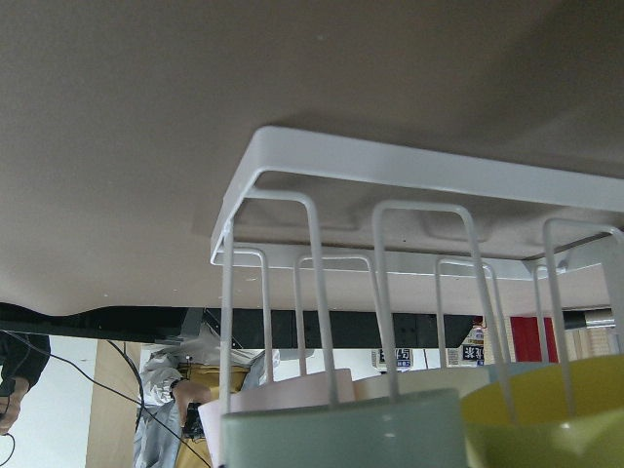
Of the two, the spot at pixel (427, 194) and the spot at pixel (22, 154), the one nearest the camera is the spot at pixel (22, 154).
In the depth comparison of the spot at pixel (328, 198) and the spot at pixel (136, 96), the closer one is the spot at pixel (136, 96).
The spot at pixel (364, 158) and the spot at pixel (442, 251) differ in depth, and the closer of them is the spot at pixel (364, 158).
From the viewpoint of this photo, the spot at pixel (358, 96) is 12.4 centimetres away.
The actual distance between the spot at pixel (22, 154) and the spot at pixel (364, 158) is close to 11.4 centimetres.
